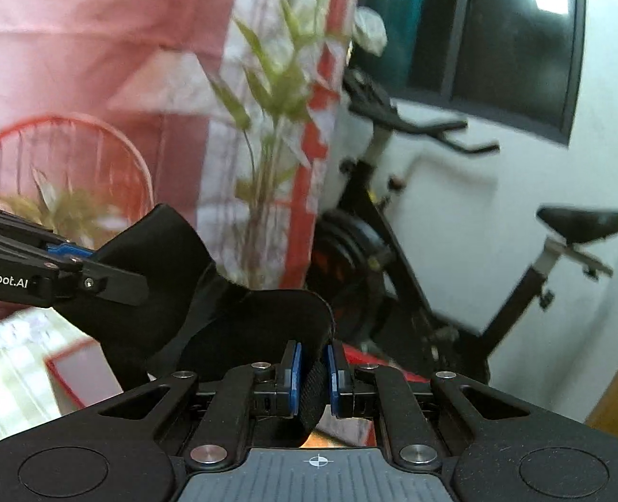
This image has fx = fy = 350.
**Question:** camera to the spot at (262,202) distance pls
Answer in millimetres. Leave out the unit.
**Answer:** 891

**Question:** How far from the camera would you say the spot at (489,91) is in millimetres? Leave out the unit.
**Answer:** 1131

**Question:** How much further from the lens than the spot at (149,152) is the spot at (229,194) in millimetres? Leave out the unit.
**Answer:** 189

